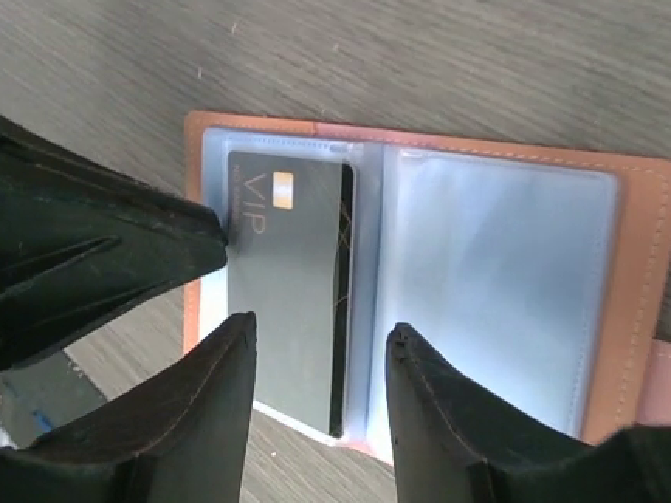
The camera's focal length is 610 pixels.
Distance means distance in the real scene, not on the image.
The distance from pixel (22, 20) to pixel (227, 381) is 24.8 cm.
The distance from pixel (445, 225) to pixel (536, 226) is 2.4 cm.
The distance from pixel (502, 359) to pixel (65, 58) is 22.2 cm.
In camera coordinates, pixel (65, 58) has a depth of 26.2 cm.
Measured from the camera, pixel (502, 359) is 15.7 cm away.
